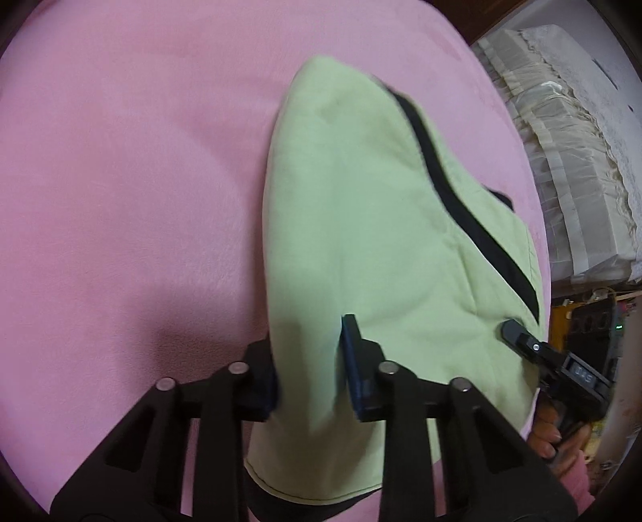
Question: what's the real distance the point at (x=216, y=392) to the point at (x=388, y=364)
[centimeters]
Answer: 5.6 cm

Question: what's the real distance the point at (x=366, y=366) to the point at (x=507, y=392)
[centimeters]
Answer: 20.4 cm

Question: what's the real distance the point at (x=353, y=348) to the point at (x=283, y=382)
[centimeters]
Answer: 2.8 cm

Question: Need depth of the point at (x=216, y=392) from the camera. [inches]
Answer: 2.4 in

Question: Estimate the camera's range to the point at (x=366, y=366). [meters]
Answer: 0.078 m

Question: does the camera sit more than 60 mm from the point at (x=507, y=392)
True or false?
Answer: true

